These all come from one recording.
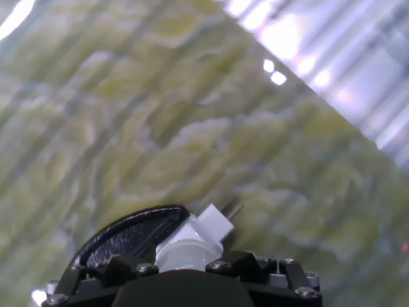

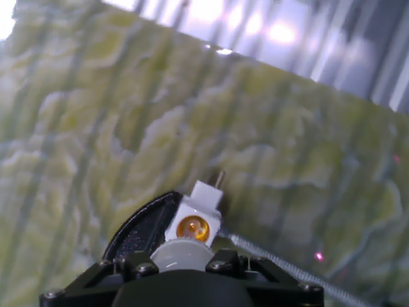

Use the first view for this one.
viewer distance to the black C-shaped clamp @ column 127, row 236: 31.3 centimeters
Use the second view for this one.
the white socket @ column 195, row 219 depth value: 34.1 centimeters
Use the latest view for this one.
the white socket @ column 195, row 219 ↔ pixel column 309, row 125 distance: 14.3 centimeters
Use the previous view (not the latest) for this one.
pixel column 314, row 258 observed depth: 33.2 centimeters
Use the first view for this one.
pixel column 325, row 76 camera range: 32.8 centimeters
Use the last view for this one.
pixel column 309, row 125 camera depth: 37.6 centimeters
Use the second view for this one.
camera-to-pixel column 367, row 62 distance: 37.5 centimeters
